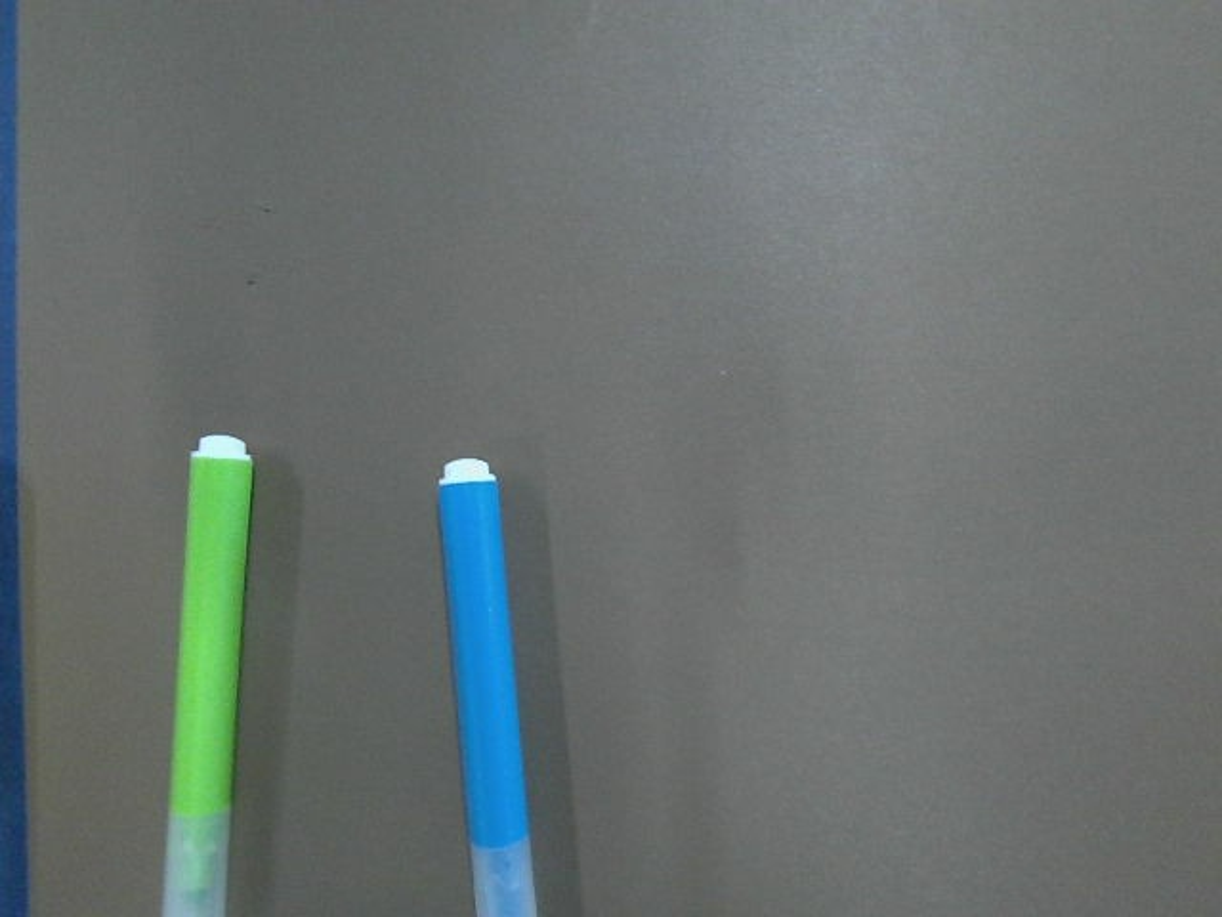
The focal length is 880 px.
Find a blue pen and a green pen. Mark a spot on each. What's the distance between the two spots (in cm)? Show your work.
Blue pen: at (482, 639), depth ≈ 21.6 cm
Green pen: at (222, 469), depth ≈ 22.4 cm
Offset across the image ≈ 7.9 cm
Depth offset = 22.4 - 21.6 = 0.8 cm
Distance = √(offset across the image² + depth offset²) = √(7.9² + 0.8²) = 7.9 cm
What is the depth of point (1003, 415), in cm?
22.9
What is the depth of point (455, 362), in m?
0.24
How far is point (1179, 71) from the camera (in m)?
0.23
